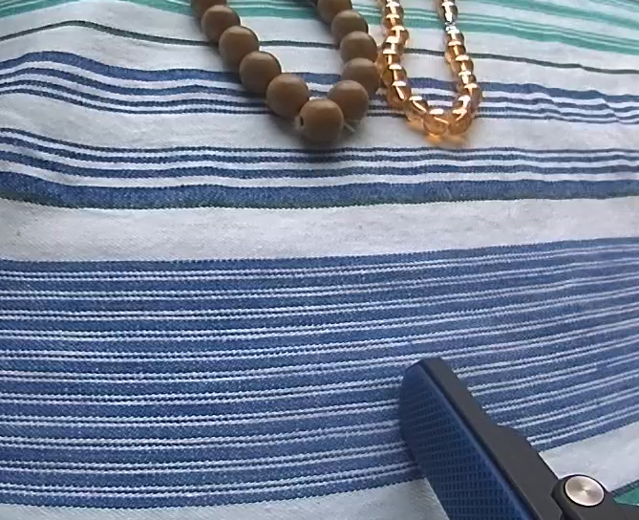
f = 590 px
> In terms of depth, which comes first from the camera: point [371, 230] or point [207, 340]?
Point [207, 340].
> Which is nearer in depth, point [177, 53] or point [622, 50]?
Point [177, 53].
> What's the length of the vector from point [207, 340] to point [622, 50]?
Approximately 21.6 cm.
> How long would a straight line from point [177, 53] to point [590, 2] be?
Approximately 20.0 cm.
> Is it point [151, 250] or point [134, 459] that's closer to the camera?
Point [134, 459].
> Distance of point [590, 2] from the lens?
Approximately 23.9 cm.
